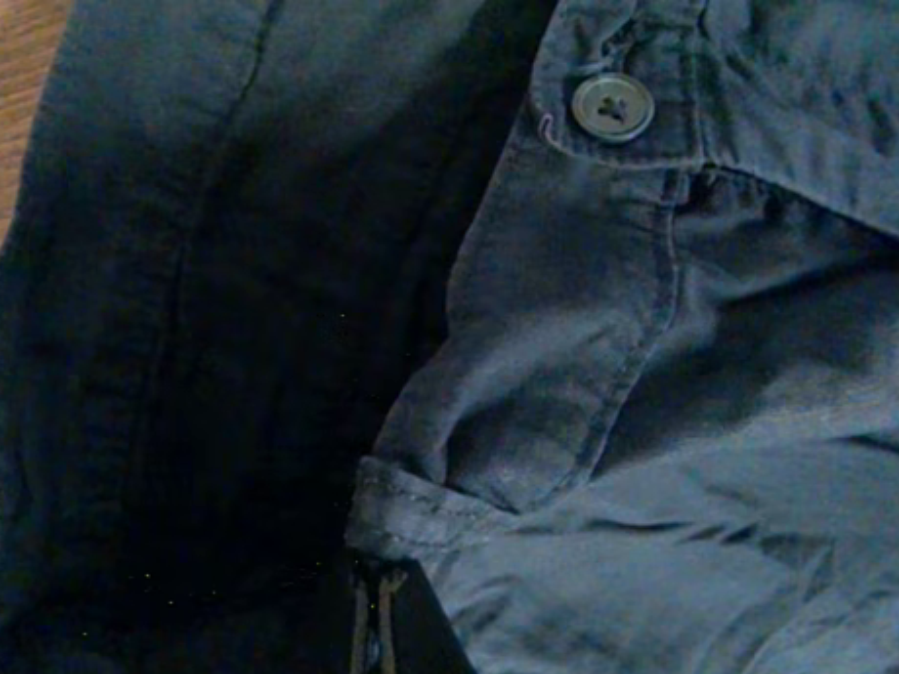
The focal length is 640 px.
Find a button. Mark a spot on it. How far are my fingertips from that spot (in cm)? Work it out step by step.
Where the fingertips would meet: at (373, 578), depth ~ 9.5 cm
Button: at (610, 104), depth ~ 14.2 cm
Ahead = object depth - fingertip depth = 14.2 - 9.5 = 4.7 cm
Right of the fingertips ~ 5.3 cm
Down from the fingertips ~ -9.0 cm
Total distance = sqrt(ahead**2 + right**2 + down**2) = sqrt(4.7**2 + 5.3**2 + (-9.0)**2) = 11.5 cm
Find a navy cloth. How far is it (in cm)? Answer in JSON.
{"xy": [716, 428], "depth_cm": 15.3}
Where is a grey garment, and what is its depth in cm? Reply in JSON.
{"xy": [724, 567], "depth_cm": 18.1}
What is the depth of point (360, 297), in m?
0.15
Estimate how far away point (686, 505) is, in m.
0.17
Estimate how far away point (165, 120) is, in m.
0.14
